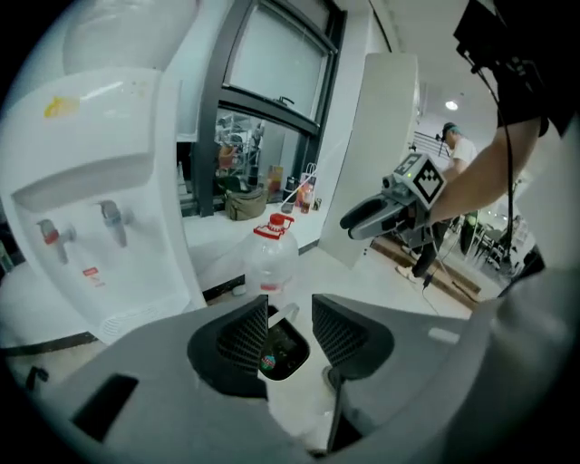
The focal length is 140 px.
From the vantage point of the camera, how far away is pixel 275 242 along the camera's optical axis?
21.43 inches

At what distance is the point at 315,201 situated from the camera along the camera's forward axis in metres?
1.120

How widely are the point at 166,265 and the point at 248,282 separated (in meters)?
0.510

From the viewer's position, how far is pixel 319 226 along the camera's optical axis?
126.1 cm

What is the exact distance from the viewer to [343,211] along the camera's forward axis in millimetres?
1135

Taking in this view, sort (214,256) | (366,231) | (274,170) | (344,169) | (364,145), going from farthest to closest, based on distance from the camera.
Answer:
(274,170)
(344,169)
(364,145)
(214,256)
(366,231)

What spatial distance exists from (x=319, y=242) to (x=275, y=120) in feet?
3.724

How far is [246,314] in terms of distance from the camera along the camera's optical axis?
0.078m

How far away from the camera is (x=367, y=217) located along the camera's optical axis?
223 mm

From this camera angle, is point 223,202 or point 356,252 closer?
point 223,202

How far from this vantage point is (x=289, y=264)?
1.928 ft

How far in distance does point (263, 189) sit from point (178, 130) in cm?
56.6

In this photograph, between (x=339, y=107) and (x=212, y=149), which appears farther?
(x=339, y=107)

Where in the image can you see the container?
[283,352]

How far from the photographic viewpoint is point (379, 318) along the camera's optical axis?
0.062 meters

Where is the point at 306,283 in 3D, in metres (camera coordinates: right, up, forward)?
(0.116, -0.395, 0.941)

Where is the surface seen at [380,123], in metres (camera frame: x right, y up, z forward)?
(0.654, 0.768, 0.749)

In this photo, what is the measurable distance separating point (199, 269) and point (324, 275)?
0.863 metres
